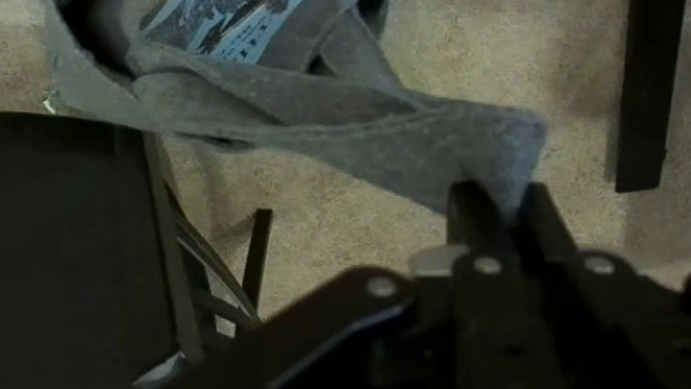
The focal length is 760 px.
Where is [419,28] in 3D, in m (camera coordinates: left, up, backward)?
(-0.118, 0.263, -1.198)

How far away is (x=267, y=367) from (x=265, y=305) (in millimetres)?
1326

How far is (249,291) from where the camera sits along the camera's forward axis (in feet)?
3.633

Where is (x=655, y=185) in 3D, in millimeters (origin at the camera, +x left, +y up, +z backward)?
(-542, 17, -1323)

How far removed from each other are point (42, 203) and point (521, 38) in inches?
31.49

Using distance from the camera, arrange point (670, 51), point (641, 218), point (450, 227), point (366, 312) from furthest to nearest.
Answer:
point (641, 218)
point (670, 51)
point (450, 227)
point (366, 312)

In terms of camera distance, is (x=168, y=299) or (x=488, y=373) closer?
(x=488, y=373)

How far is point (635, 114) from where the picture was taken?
125.0cm

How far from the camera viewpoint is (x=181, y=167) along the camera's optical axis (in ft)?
4.141

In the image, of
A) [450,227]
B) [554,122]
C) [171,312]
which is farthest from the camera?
[554,122]

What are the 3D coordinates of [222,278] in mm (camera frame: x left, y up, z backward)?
(91, -62, -570)

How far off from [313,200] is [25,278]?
617 mm

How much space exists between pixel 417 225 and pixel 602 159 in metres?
0.353

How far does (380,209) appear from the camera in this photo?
1.346 metres

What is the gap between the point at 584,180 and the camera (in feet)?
4.506

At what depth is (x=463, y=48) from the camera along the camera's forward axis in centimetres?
122.3

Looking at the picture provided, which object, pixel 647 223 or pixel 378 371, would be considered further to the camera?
pixel 647 223

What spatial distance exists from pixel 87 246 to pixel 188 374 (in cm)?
70.1

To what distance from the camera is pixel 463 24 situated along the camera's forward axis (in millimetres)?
1204

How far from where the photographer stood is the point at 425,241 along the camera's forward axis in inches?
54.94

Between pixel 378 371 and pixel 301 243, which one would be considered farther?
pixel 301 243

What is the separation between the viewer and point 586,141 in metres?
1.335

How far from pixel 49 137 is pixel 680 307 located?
70.7cm
